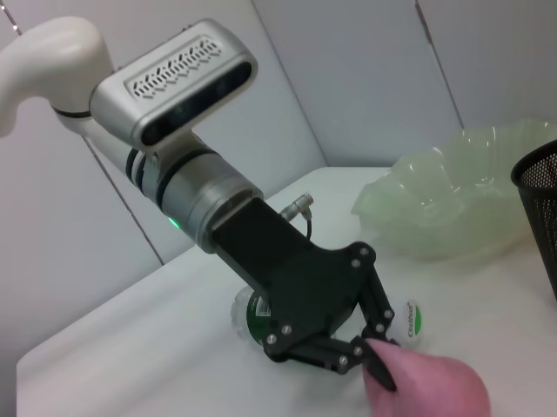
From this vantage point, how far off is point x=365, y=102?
79.6 cm
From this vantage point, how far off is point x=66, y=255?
83.3 cm
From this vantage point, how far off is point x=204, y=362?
52.9 cm
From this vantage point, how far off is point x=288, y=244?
34.4 cm
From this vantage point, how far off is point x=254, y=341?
47.6 cm
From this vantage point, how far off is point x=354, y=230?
65.7 cm
